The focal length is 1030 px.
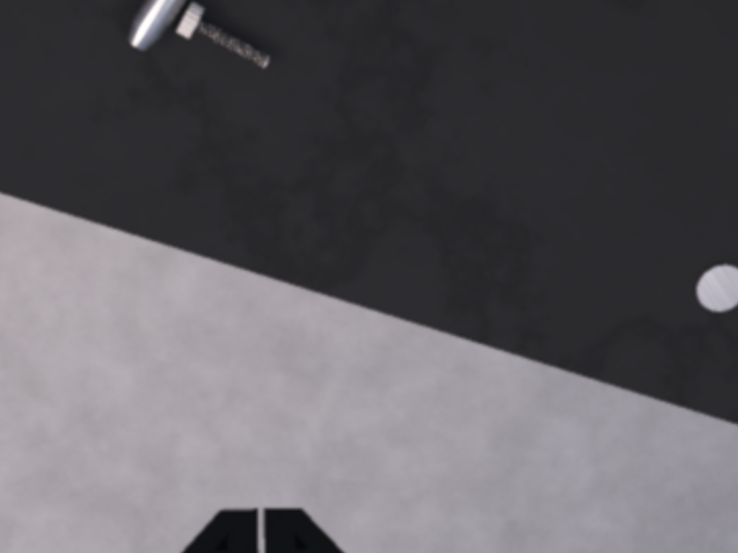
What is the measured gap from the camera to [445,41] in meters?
0.375

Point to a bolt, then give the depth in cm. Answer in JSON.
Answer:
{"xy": [216, 33], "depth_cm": 35.8}

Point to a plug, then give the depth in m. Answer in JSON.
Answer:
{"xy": [165, 1], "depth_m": 0.347}

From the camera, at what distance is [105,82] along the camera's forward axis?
0.367 metres

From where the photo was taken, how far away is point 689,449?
1.261m

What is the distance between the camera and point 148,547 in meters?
1.234

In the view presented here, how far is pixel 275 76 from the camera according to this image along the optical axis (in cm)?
37.3

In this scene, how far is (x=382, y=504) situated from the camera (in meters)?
1.246

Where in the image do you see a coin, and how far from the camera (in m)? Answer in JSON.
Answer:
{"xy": [720, 287], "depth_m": 0.420}
